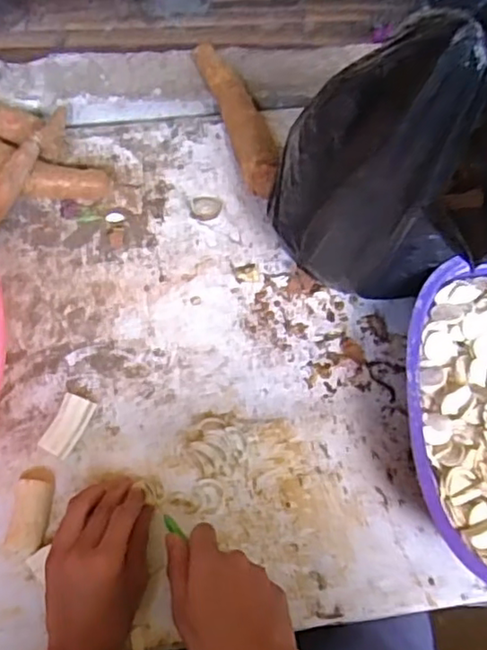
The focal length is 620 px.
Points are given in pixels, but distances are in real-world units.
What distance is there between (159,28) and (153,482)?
135.7 centimetres

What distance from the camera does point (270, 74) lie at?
0.77m

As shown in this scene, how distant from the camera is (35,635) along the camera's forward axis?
0.46 metres

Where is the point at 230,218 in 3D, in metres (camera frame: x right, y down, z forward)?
(-0.017, -0.109, 0.676)

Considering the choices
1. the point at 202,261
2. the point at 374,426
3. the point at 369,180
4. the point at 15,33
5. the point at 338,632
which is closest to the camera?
the point at 369,180

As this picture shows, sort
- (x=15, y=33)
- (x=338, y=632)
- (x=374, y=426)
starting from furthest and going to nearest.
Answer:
(x=15, y=33) → (x=374, y=426) → (x=338, y=632)

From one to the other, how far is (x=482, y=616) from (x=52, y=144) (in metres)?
1.02

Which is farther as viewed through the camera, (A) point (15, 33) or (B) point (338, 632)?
(A) point (15, 33)

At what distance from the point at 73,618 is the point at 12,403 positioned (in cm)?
21.3

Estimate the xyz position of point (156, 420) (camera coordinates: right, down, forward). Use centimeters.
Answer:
(-8.1, 8.9, 56.0)

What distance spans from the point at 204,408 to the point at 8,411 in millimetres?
183

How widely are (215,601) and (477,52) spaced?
1.201 ft

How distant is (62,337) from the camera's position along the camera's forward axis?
0.59 metres

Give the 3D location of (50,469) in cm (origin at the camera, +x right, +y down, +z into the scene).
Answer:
(-17.2, 12.9, 52.3)

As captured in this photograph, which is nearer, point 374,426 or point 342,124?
point 342,124

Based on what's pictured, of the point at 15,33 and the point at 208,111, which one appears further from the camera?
the point at 15,33

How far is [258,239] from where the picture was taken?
66.7cm

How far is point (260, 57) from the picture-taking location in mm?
772

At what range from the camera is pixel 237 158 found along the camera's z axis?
2.242 feet

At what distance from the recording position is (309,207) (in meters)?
0.56

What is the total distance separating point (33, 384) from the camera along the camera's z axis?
22.14 inches

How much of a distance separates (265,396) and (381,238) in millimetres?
180

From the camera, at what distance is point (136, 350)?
1.942 ft
